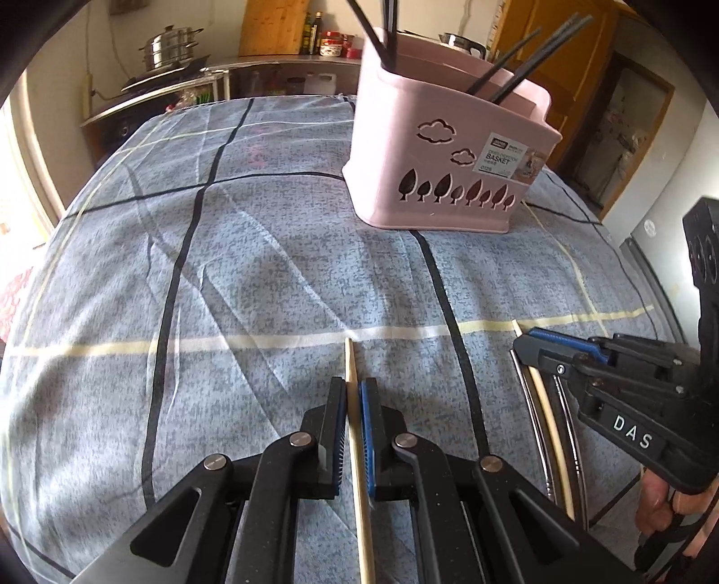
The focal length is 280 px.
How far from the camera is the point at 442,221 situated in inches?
7.88

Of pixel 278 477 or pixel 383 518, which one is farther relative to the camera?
pixel 383 518

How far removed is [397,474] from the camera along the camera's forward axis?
0.226 ft

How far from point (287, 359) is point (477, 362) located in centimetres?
10.2

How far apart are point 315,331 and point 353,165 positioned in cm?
15.4

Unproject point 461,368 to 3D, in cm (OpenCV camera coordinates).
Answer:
(5.7, 2.9, 14.1)

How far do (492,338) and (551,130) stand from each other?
161 millimetres

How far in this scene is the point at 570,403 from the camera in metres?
0.137

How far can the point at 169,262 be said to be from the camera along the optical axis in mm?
147

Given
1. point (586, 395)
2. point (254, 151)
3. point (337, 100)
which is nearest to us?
point (586, 395)

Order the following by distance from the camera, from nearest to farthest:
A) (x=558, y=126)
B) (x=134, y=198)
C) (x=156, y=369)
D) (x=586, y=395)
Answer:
(x=586, y=395) → (x=156, y=369) → (x=134, y=198) → (x=558, y=126)

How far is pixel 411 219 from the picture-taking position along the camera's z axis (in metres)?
0.195

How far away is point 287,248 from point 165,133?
340 millimetres

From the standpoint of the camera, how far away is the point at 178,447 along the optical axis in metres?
0.096

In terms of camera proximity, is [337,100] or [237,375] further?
[337,100]

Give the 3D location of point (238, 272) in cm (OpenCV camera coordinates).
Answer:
(-6.8, -2.4, 15.0)

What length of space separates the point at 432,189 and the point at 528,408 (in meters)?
0.156

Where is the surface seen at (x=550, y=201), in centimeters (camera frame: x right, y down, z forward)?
(26.6, -15.5, 28.6)

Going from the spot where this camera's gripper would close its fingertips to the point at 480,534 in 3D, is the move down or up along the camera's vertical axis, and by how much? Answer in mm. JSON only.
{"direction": "down", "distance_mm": 25}

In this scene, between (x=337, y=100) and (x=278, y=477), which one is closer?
(x=278, y=477)

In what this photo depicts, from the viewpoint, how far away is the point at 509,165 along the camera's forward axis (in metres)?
0.159

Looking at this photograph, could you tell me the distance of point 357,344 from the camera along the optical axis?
139 mm

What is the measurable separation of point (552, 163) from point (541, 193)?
162.4 cm

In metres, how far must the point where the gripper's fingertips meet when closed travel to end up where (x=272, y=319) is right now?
0.054

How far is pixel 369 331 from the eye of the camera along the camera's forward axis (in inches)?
5.63

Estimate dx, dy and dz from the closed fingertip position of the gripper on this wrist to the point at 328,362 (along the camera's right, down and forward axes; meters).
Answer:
(-0.013, -0.012, 0.001)

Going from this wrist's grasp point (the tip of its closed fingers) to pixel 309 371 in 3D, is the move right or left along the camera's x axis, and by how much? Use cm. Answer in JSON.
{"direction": "left", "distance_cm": 2.2}
